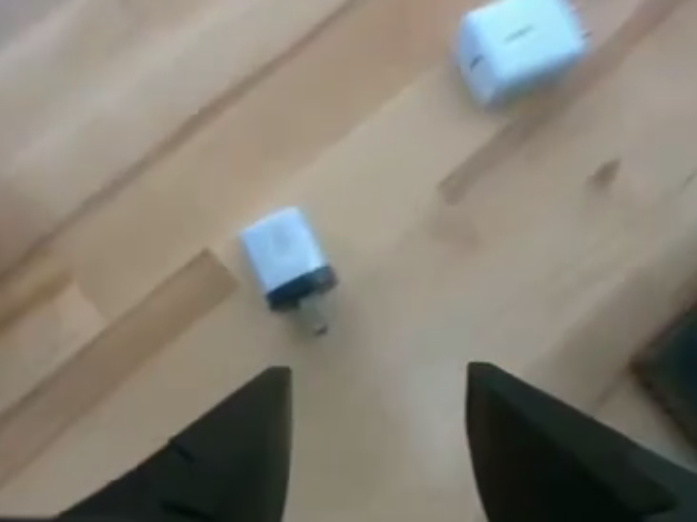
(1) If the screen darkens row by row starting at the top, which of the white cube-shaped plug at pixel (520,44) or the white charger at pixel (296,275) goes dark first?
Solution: the white cube-shaped plug
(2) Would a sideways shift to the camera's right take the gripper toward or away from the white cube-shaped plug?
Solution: toward
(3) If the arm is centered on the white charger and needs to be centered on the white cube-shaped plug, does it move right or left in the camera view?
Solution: right
